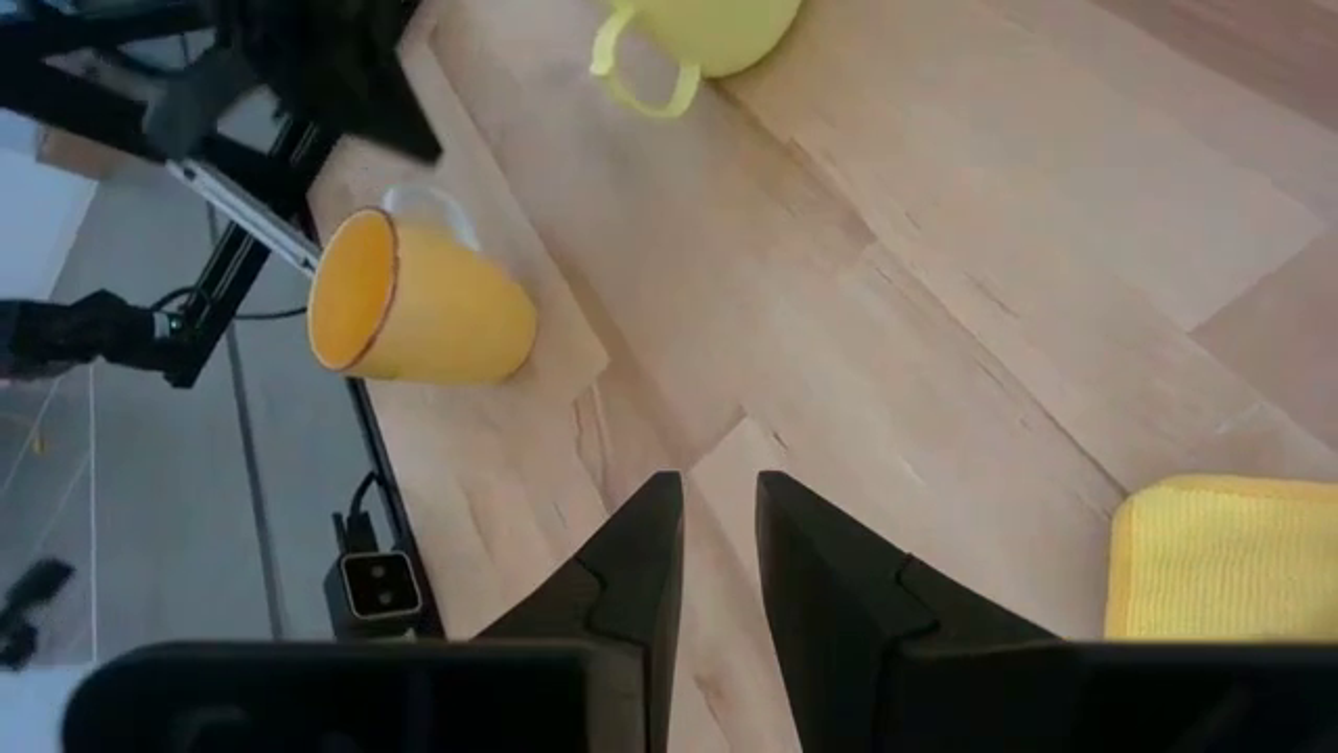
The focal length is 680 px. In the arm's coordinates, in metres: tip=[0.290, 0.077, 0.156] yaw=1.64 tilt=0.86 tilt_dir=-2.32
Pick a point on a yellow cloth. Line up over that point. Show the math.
Yellow cloth: pixel (1224, 542)
Where the gripper would land: (995, 521)
Offset right in the image ≈ 0.064 m
Offset up in the image ≈ -0.007 m
Image right, in the arm's axes = (cos(yaw), sin(yaw)) = (cos(1.64), sin(1.64)) = (-0.069, 0.998)
Image up, in the arm's axes = (-sin(yaw), cos(yaw)) = (-0.998, -0.069)
Move = offset right · image right + offset up · image up = 0.064 · (-0.069, 0.998) + (-0.007) · (-0.998, -0.069) = (0.003, 0.064) m
Target = tip + move = (0.290, 0.077) + (0.003, 0.064) = (0.293, 0.141) m
Distance to move = √(0.003² + 0.064²) = 0.064 m
Lined up already (within 0.02 m)? 0.064 ≥ 0.02, so no
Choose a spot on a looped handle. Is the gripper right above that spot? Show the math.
Looped handle: pixel (607, 40)
Where the gripper would land: (995, 521)
Offset right in the image ≈ -0.116 m
Offset up in the image ≈ 0.204 m
Image right, in the arm's axes = (cos(yaw), sin(yaw)) = (cos(1.64), sin(1.64)) = (-0.069, 0.998)
Image up, in the arm's axes = (-sin(yaw), cos(yaw)) = (-0.998, -0.069)
Move = offset right · image right + offset up · image up = -0.116 · (-0.069, 0.998) + 0.204 · (-0.998, -0.069) = (-0.196, -0.130) m
Target = tip + move = (0.290, 0.077) + (-0.196, -0.130) = (0.094, -0.053) m
Distance to move = √((-0.196)² + (-0.130)²) = 0.235 m
Lined up (within 0.02 m)? 0.235 ≥ 0.02, so no
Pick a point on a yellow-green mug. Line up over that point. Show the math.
Yellow-green mug: pixel (718, 34)
Where the gripper would land: (995, 521)
Offset right in the image ≈ -0.084 m
Offset up in the image ≈ 0.217 m
Image right, in the arm's axes = (cos(yaw), sin(yaw)) = (cos(1.64), sin(1.64)) = (-0.069, 0.998)
Image up, in the arm's axes = (-sin(yaw), cos(yaw)) = (-0.998, -0.069)
Move = offset right · image right + offset up · image up = -0.084 · (-0.069, 0.998) + 0.217 · (-0.998, -0.069) = (-0.211, -0.099) m
Target = tip + move = (0.290, 0.077) + (-0.211, -0.099) = (0.079, -0.022) m
Distance to move = √((-0.211)² + (-0.099)²) = 0.233 m
Lined up already (within 0.02 m)? 0.233 ≥ 0.02, so no
